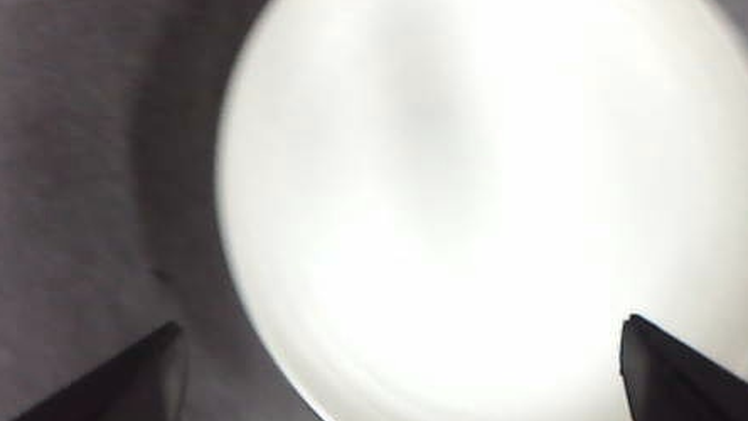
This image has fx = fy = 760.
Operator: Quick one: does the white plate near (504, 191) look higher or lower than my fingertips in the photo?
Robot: higher
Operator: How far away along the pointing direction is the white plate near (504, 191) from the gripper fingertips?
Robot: around 16 cm
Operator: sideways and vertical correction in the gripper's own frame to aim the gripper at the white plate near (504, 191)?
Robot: right: 4 cm, then down: 4 cm
